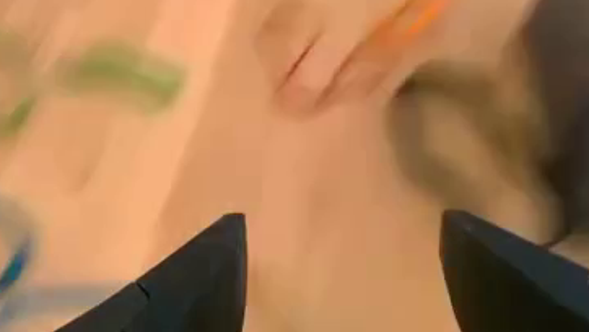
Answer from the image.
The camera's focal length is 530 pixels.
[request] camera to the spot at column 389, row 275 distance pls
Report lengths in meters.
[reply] About 0.298 meters.
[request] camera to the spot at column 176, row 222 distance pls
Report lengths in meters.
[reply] About 0.293 meters.
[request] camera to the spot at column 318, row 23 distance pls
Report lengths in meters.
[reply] About 0.369 meters.
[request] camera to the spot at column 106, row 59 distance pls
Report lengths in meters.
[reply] About 0.330 meters.
